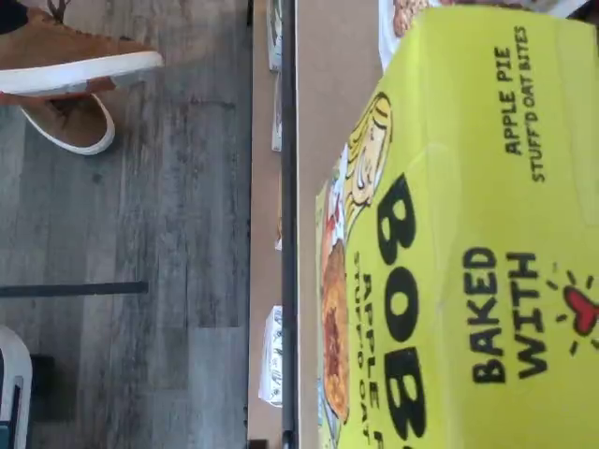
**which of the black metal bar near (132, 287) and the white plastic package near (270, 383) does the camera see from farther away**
The black metal bar.

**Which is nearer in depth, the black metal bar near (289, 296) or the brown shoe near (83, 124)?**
The black metal bar.

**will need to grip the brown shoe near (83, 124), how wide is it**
8.6 cm.

